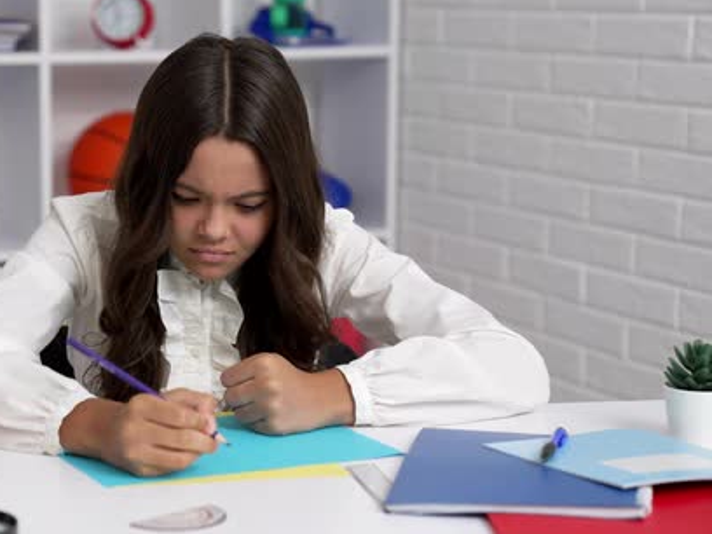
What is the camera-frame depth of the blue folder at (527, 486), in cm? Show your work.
Opposite edges: (390, 484), (650, 491)
Real size parallel to the image plane: about 25.4 cm
Size in the image = sqrt((650 - 390)^2 + (491 - 484)^2) = 260 px
Focal length: about 1390 px
Depth = focal length * real size / size in the image = 1390 * 25.4 / 260 = 135.8 cm
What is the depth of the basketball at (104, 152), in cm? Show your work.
Opposite edges: (110, 113), (83, 193)
Real size parallel to the image plane: about 20.2 cm
Size in the image = sqrt((110 - 83)^2 + (193 - 113)^2) = 84 px
Depth = focal length * real size / size in the image = 1390 * 20.2 / 84 = 334.3 cm
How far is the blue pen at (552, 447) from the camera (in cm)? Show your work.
Opposite edges: (566, 429), (540, 462)
Real size parallel to the image plane: about 4.5 cm
Size in the image = sqrt((566 - 540)^2 + (462 - 429)^2) = 42 px
Depth = focal length * real size / size in the image = 1390 * 4.5 / 42 = 148.9 cm
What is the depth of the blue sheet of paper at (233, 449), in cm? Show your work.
Opposite edges: (66, 462), (365, 434)
Real size parallel to the image plane: about 32.3 cm
Size in the image = sqrt((365 - 66)^2 + (462 - 434)^2) = 300 px
Depth = focal length * real size / size in the image = 1390 * 32.3 / 300 = 149.7 cm
